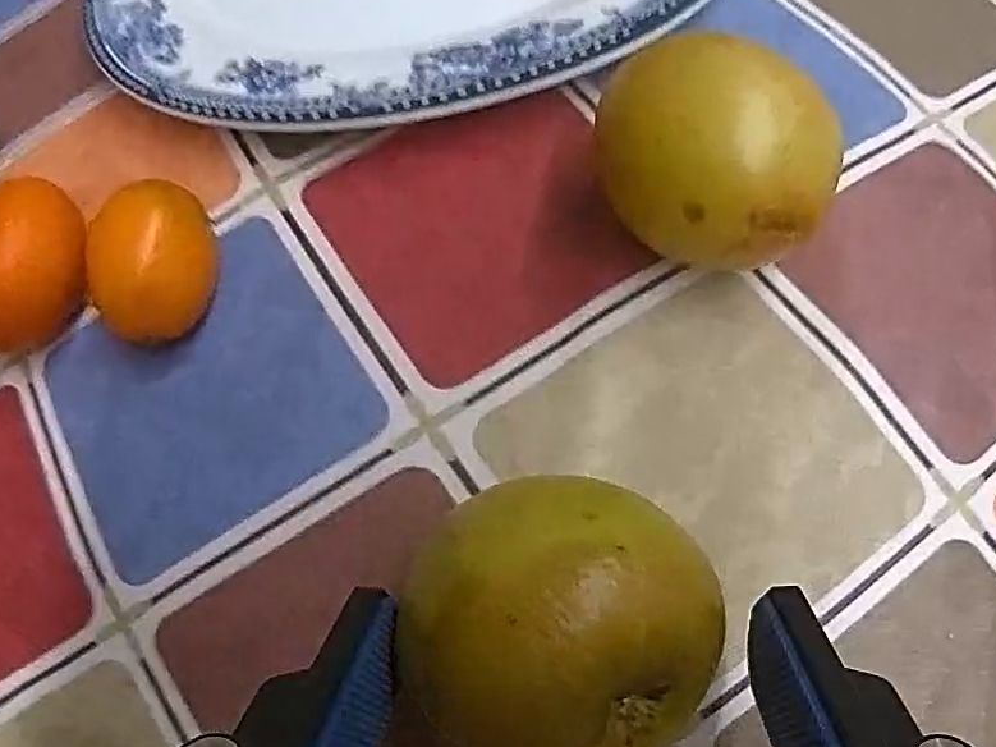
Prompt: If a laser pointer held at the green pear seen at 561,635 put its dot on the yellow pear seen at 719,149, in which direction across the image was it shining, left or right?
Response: right

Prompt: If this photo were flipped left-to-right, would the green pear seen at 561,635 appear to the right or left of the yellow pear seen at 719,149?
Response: right

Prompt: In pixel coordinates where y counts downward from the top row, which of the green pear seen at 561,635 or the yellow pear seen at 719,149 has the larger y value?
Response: the green pear

